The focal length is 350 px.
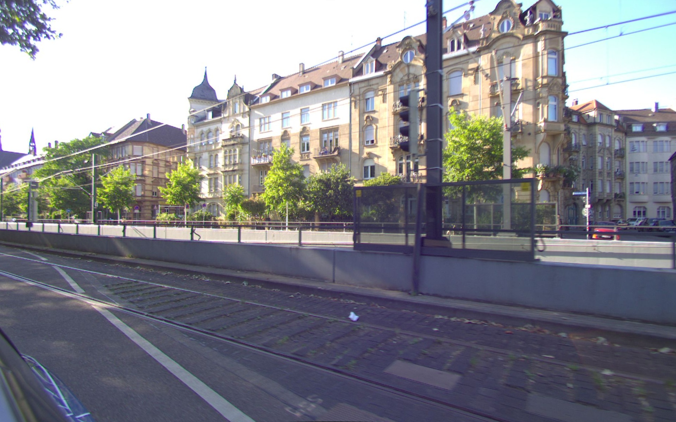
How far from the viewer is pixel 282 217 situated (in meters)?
35.9

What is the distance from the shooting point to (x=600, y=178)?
57043 mm

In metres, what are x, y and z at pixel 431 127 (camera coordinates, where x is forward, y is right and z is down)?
(5.93, 1.67, -1.36)

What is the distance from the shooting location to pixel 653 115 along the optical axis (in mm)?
63572

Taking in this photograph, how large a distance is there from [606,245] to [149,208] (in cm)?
7260

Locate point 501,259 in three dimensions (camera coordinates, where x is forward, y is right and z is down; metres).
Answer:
(5.25, 2.52, 0.71)

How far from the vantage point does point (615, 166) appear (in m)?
60.9

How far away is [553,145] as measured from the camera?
28822 mm

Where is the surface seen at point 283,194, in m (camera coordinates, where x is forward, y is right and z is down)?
(29.65, -4.17, -1.25)

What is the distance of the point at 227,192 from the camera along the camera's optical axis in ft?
132

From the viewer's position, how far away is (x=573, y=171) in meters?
38.2

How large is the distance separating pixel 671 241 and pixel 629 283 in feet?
27.0

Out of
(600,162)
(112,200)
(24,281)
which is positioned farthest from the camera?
(600,162)

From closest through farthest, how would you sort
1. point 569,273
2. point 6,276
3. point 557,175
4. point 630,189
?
point 569,273, point 6,276, point 557,175, point 630,189

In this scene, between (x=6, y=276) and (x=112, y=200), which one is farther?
(x=112, y=200)

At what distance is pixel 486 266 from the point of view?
17.6 ft

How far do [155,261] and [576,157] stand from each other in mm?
64657

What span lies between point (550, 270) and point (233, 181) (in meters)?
46.9

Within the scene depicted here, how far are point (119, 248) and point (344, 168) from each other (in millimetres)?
28789

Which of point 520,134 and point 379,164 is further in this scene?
point 379,164

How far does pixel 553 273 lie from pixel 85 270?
1144 cm

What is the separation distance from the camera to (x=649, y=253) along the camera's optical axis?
10230 mm

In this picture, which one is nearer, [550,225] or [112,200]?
[550,225]
